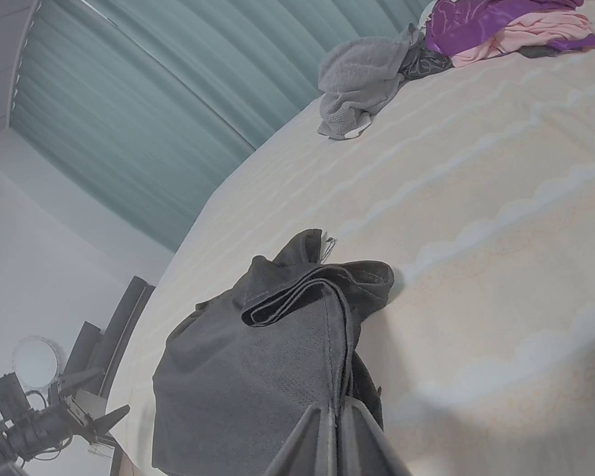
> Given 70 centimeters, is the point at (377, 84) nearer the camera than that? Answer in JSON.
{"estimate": true}
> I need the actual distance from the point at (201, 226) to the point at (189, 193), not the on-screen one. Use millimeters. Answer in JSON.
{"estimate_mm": 1241}
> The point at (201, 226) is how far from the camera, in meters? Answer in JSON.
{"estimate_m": 0.932}
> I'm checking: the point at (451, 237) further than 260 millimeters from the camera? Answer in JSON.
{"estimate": false}
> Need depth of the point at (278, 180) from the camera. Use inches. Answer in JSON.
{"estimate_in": 19.3}
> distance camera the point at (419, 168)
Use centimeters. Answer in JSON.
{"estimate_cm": 19.1}
